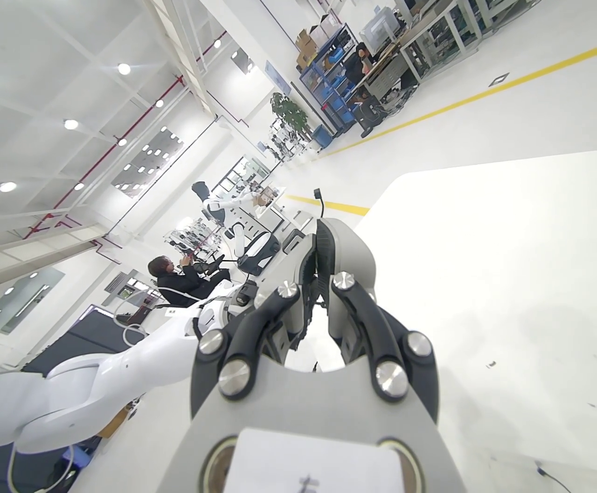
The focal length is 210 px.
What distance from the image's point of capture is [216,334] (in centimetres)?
7.2

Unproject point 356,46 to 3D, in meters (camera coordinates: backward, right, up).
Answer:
(-3.628, 0.699, 3.213)

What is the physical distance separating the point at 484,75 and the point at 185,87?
700.5cm

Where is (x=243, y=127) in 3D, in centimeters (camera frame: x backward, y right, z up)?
(-604.3, -214.1, 300.2)

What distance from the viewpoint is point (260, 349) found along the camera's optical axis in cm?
6.9

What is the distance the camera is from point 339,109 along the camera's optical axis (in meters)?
4.34

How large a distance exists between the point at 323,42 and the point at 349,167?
2.71 m

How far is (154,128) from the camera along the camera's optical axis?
5.65 meters

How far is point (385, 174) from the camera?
7.447ft

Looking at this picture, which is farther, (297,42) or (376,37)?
(297,42)

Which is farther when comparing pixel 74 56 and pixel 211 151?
pixel 211 151

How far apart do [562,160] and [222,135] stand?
23.335 feet

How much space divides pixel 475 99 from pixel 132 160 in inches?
292.19

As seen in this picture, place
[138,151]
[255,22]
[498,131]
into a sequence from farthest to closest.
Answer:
1. [138,151]
2. [255,22]
3. [498,131]

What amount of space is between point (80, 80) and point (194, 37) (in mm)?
2440

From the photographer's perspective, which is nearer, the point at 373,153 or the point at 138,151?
the point at 373,153

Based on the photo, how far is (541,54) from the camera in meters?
1.69

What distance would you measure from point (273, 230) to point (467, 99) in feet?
9.71

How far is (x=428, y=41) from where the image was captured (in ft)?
10.75

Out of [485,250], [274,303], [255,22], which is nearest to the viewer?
[274,303]

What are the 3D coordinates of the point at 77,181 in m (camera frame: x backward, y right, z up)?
(-5.201, -5.997, 1.219)

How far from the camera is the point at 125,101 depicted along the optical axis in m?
4.82

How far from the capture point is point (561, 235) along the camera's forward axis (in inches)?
11.62
